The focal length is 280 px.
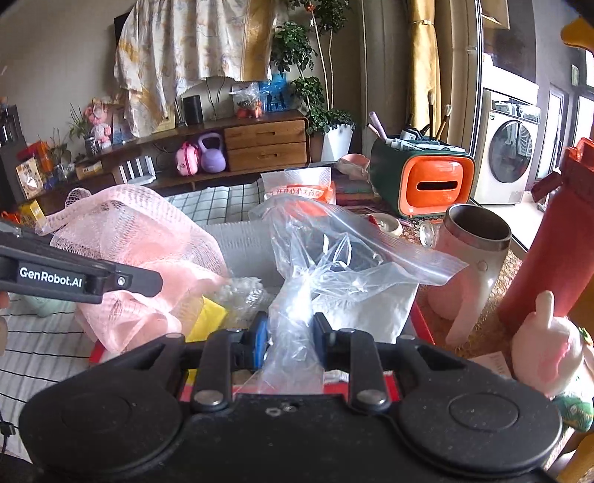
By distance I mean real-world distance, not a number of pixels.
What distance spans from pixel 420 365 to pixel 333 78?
6.025 feet

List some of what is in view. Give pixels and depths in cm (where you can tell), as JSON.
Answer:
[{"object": "steel cup", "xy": [475, 240], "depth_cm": 23.1}, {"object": "pink plush", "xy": [545, 346]}, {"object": "red bottle", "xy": [557, 240]}, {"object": "clear zip bag", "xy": [334, 253]}]

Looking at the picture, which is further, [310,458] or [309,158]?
[309,158]

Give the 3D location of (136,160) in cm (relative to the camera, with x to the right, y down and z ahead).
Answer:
(-110.0, -64.7, 165.4)

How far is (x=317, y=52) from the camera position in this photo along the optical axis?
1378 millimetres

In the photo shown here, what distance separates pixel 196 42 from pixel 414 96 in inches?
52.79

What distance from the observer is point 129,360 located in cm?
7.3

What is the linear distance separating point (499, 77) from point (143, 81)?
2258 millimetres

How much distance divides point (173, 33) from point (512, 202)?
2613 mm

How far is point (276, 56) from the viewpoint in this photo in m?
1.384

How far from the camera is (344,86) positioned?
1539 millimetres

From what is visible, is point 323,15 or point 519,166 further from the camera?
point 519,166

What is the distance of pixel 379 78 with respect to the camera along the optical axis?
1.329 m

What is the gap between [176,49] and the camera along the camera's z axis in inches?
50.58

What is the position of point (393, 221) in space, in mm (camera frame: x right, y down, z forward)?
(185, -56, 481)

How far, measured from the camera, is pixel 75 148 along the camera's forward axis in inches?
63.94

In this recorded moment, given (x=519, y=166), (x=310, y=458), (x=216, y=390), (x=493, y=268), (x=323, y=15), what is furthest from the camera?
(x=519, y=166)

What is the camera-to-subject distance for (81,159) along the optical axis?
1.553m
